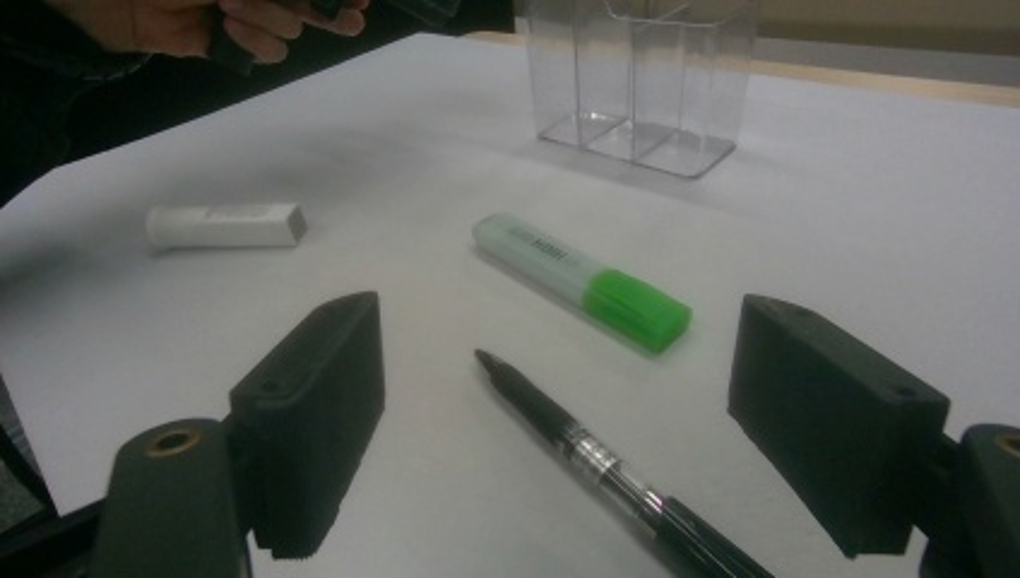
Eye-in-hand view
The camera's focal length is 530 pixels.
As for the pen at column 684, row 535 and the green-capped highlighter, the farther away is the green-capped highlighter.
Side to side, the width of the green-capped highlighter is about 22 mm.
